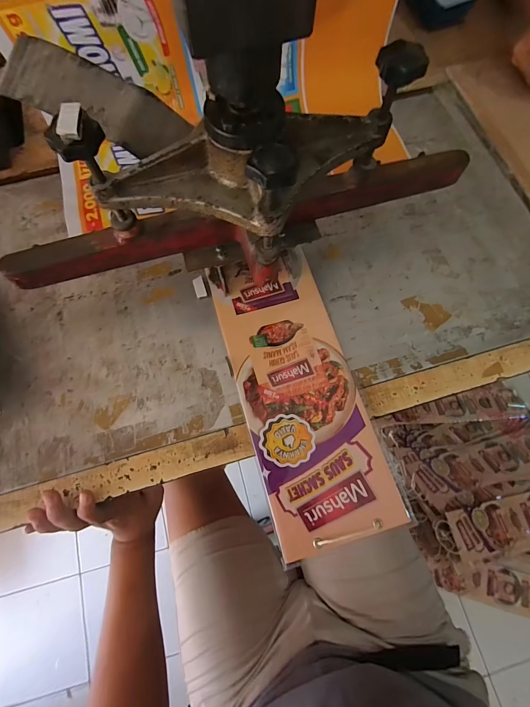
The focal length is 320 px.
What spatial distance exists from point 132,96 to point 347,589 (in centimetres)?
64.4

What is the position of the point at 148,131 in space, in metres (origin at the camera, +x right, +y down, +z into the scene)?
(-0.105, -0.198, 0.285)

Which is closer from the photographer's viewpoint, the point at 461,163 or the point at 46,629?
the point at 461,163

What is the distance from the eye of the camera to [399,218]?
43.2cm

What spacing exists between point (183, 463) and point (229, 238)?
0.247 meters

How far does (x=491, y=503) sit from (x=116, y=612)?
1067mm

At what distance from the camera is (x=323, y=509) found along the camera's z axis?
0.309 metres

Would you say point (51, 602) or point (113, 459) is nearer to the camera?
point (113, 459)

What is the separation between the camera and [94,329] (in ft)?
1.203

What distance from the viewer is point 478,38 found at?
536 millimetres

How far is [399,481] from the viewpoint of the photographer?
1021 millimetres

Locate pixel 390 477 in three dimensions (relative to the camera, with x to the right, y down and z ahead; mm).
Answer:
(124, 124, 319)

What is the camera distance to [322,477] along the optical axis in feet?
1.047

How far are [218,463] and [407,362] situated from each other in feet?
0.779

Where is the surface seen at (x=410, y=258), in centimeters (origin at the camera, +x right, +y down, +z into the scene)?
(18.3, -12.0, 41.1)

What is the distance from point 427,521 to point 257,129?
110.4 cm

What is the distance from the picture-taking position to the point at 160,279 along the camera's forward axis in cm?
39.2

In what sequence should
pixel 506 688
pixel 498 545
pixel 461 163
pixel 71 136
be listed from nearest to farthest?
pixel 71 136 < pixel 461 163 < pixel 498 545 < pixel 506 688

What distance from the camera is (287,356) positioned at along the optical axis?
1.184 ft

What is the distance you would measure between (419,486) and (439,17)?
1086mm

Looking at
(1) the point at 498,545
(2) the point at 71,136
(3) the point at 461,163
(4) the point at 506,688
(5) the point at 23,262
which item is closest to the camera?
(2) the point at 71,136

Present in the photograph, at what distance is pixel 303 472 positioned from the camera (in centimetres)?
32.0

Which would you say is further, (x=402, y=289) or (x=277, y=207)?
(x=402, y=289)
